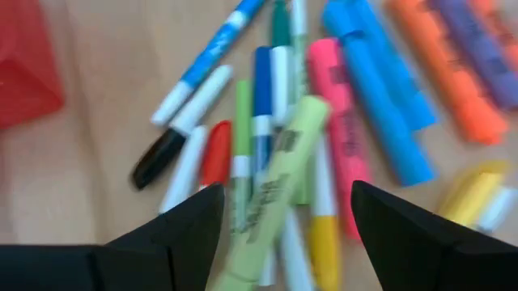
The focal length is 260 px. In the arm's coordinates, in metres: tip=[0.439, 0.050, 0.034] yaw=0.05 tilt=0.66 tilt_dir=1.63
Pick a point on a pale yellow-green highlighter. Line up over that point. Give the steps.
Pale yellow-green highlighter: at (271, 198)
Going straight down, the gripper lands at: (282, 195)
Gap right in the image ≈ -0.005 m
Gap up in the image ≈ -0.002 m
Image right, in the arm's axes = (cos(yaw), sin(yaw)) = (cos(0.05), sin(0.05)) = (0.999, 0.050)
Image up, in the arm's axes = (-sin(yaw), cos(yaw)) = (-0.050, 0.999)
Move = gap right × image right + gap up × image up = -0.005 × (0.999, 0.050) + (-0.002) × (-0.050, 0.999) = (-0.005, -0.002) m
New position = tip + move = (0.439, 0.050) + (-0.005, -0.002) = (0.434, 0.048) m
Length of the move = √((-0.005)² + (-0.002)²) = 0.005 m
Lined up before the move (within 0.02 m)? 0.005 < 0.02, so yes
